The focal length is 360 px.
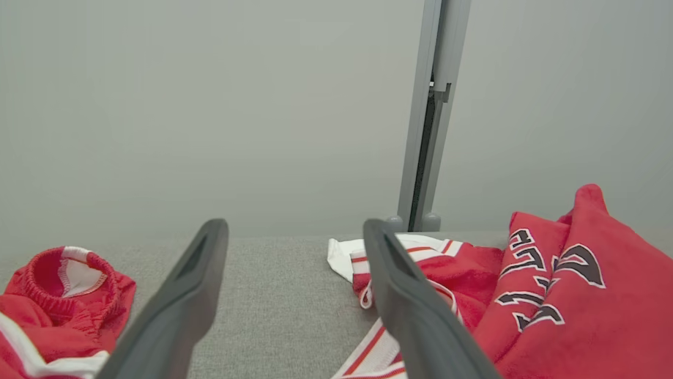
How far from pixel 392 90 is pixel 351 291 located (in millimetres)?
441

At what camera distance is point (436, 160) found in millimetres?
735

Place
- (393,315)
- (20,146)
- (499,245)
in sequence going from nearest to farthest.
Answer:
(393,315)
(499,245)
(20,146)

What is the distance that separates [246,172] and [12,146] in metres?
0.409

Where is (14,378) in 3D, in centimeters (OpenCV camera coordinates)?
(-15.2, 8.9, 14.7)

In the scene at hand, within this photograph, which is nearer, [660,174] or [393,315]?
[393,315]

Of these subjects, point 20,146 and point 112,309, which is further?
point 20,146

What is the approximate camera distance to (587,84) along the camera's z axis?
28.20 inches

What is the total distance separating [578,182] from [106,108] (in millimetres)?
925

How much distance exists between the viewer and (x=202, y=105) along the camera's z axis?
1.993 feet

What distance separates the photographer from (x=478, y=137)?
727 millimetres

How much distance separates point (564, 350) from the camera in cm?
23.3

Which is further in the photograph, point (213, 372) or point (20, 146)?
point (20, 146)

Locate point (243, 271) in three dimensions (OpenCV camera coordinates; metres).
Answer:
(-0.090, 0.080, 0.337)

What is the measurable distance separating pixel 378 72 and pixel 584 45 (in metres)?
0.383

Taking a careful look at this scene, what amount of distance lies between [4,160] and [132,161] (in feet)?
0.737

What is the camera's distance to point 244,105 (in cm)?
62.0

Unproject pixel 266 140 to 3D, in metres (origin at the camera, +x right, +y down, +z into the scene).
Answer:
(-0.128, -0.088, 0.649)

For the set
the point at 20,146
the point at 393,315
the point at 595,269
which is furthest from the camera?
the point at 20,146

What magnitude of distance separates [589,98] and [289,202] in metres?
0.610

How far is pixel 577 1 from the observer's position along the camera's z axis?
65.6cm

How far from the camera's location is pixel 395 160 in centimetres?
70.6

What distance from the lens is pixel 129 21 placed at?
542mm
